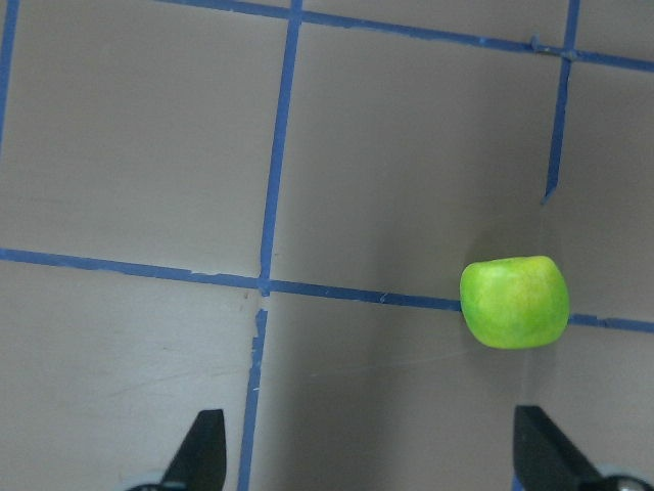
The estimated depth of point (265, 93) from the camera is 41.0 centimetres.
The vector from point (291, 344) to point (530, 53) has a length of 33.2 centimetres.
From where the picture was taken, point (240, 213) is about 40.9 centimetres away.
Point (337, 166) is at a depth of 41.2 centimetres.
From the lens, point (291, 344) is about 40.9 centimetres away.
